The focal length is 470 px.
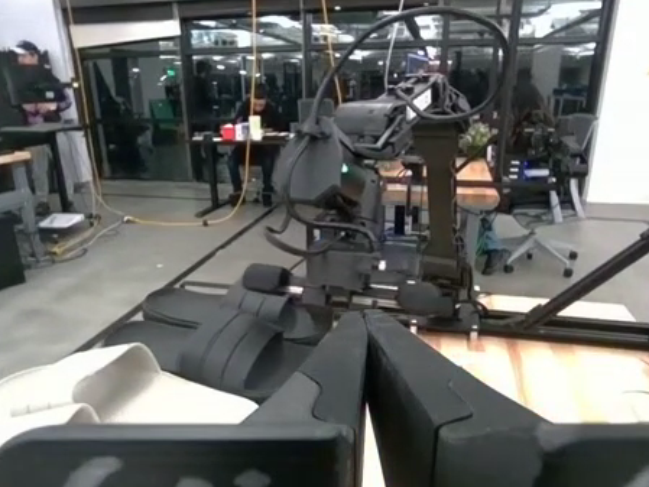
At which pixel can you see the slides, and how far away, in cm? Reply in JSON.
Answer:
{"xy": [240, 325], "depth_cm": 47.7}

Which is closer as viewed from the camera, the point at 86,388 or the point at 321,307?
the point at 86,388

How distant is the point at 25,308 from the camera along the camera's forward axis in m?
2.864

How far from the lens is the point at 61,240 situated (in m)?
3.895

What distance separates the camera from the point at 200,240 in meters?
4.059

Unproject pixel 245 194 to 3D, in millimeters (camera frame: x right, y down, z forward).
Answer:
(-872, -538, 5147)

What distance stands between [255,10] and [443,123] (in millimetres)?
4857

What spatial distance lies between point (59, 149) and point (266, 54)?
2.299m

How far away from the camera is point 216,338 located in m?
0.457

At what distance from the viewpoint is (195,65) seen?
5116 millimetres

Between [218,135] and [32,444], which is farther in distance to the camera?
[218,135]

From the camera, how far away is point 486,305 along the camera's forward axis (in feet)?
3.072

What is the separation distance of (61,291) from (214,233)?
56.51 inches

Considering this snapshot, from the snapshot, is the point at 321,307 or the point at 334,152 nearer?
the point at 334,152

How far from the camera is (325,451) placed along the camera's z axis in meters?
0.035

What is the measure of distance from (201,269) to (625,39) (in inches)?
173.84

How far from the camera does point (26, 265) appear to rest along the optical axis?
3.467 m

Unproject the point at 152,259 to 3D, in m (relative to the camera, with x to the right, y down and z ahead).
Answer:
(-1.347, 0.125, 3.643)
